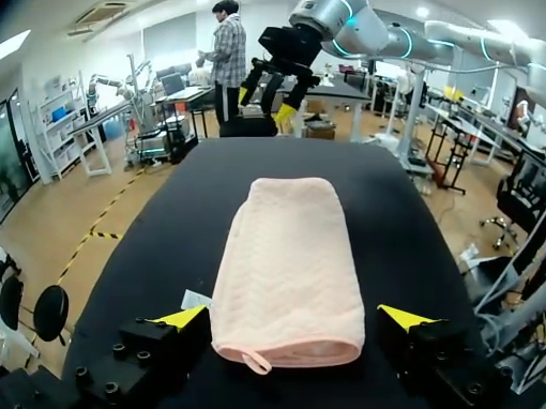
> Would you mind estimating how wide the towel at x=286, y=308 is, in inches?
7.9 in, roughly.
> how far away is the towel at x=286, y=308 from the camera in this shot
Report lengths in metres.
Estimated at 0.264 m.
